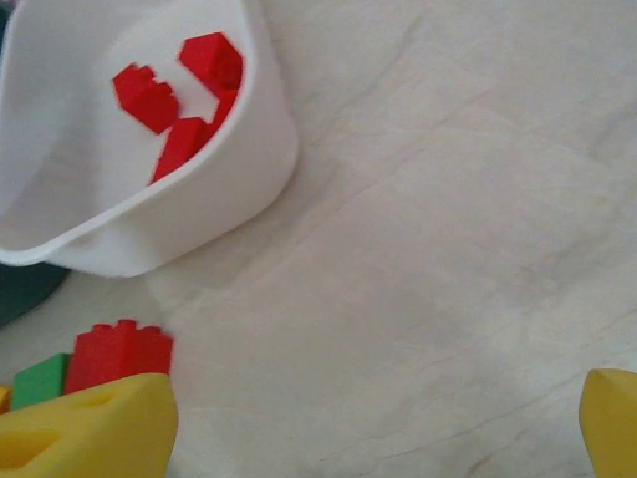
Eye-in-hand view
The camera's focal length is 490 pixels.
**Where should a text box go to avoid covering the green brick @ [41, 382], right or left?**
right

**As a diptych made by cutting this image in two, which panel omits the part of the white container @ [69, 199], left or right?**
right

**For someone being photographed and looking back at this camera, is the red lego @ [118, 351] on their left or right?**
right

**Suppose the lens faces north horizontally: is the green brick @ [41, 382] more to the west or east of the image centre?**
west

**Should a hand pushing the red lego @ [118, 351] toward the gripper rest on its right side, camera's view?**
no

